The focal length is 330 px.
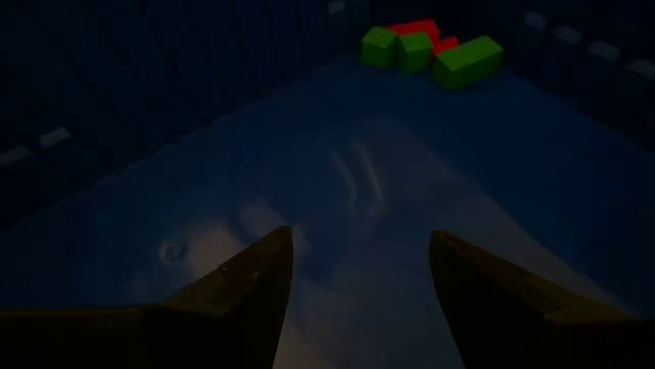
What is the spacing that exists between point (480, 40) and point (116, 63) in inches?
13.33

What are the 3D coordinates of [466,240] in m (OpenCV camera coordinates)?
(0.106, 0.041, 0.255)

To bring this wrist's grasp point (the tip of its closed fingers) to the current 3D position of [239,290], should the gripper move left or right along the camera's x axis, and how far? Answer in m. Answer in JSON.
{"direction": "left", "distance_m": 0.028}

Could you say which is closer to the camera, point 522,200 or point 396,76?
point 522,200

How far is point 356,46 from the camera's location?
39.6 cm

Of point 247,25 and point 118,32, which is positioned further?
point 247,25

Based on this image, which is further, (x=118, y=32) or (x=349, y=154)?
(x=349, y=154)

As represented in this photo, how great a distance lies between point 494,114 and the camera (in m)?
0.323

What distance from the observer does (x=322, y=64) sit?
0.385 metres

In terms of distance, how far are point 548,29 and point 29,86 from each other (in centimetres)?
42.5

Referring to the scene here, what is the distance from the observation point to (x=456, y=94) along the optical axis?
34.3cm

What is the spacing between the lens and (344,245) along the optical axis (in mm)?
262

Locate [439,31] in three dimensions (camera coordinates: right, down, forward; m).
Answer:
(0.134, -0.186, 0.397)

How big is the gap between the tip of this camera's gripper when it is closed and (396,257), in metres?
0.153

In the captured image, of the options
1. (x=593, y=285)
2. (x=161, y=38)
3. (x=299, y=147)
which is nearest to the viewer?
(x=593, y=285)

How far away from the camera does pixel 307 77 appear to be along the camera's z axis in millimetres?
377

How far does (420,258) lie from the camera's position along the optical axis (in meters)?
0.250

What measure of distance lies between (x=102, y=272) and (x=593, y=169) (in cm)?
41.4

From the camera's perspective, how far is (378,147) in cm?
31.5

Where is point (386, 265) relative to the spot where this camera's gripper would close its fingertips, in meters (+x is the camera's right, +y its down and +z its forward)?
(0.033, 0.041, 0.140)

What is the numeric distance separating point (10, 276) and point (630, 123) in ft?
1.761

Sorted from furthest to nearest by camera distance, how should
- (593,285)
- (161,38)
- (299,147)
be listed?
(299,147), (161,38), (593,285)

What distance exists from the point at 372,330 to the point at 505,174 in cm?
17.4

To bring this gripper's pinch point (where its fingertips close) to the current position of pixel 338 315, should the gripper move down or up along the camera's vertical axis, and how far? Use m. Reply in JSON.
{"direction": "down", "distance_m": 0.072}

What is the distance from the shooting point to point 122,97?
279 millimetres

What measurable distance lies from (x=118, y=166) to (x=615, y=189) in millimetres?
439

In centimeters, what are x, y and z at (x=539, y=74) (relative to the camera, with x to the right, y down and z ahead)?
(20.9, -11.1, 32.5)
